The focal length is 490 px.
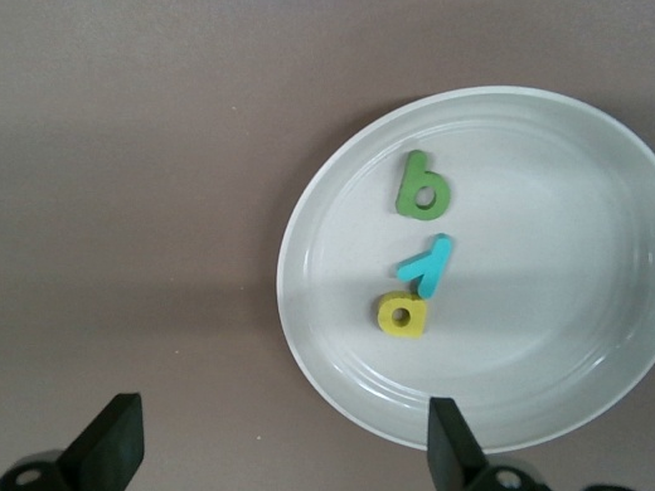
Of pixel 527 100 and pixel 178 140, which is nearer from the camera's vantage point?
pixel 527 100

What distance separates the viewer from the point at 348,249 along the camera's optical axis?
255 mm

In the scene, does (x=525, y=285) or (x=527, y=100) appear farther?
(x=525, y=285)

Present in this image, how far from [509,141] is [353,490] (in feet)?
0.789

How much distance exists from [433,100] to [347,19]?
5.8 cm

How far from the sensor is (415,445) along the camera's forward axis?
274 mm

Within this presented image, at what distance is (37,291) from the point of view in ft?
0.937

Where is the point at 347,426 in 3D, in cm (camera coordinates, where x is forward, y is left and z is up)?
(30.5, -1.2, -11.2)

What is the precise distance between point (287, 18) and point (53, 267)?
19.2cm

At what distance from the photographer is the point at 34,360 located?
303mm

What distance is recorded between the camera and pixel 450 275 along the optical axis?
25.9cm

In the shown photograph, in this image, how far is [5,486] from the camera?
10.2 cm

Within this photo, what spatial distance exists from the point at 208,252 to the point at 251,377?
83mm

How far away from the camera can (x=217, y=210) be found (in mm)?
260

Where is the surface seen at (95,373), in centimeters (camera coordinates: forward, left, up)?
(30.4, 14.5, -8.0)

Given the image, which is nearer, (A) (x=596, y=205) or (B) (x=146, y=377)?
(A) (x=596, y=205)

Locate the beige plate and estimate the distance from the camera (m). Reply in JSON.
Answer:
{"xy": [307, 306], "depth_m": 0.261}

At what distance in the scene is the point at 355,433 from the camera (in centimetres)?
30.7
